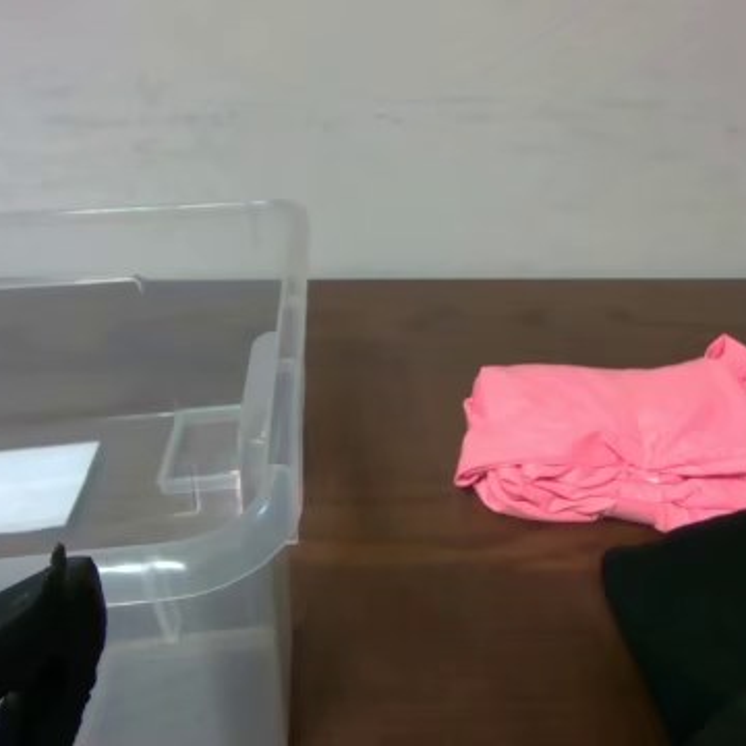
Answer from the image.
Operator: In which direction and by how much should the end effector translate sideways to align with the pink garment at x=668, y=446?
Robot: Right by 12.0 centimeters
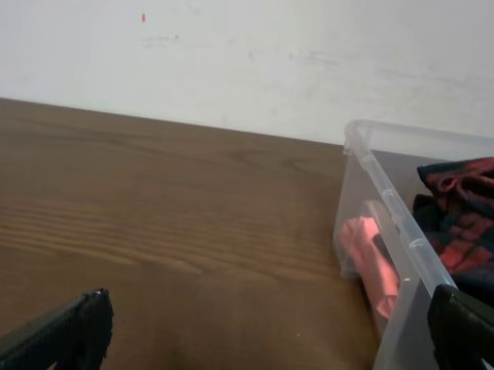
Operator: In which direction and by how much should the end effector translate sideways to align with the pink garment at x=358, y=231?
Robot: Right by 8.6 centimeters
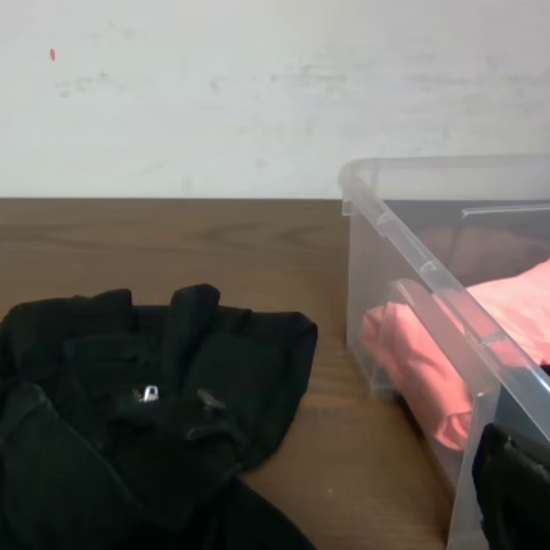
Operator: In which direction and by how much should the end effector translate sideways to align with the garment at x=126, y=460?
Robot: Left by 4.3 centimeters
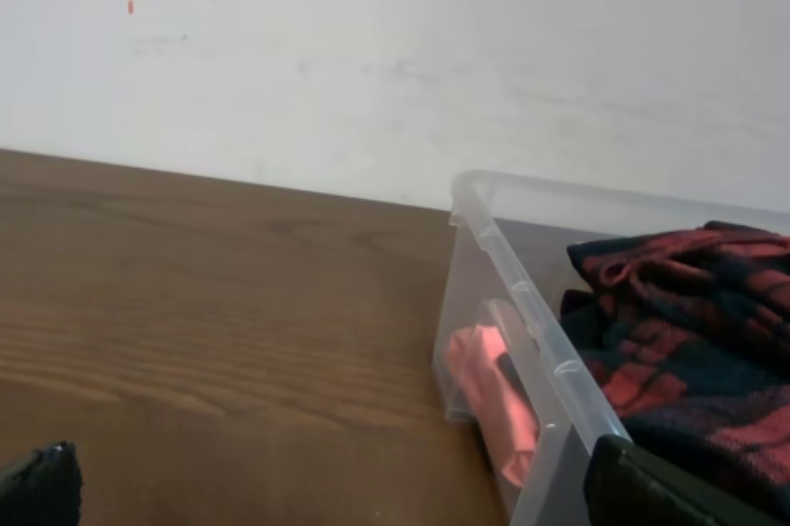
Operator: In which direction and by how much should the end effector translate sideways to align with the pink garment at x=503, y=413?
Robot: Right by 9.5 centimeters
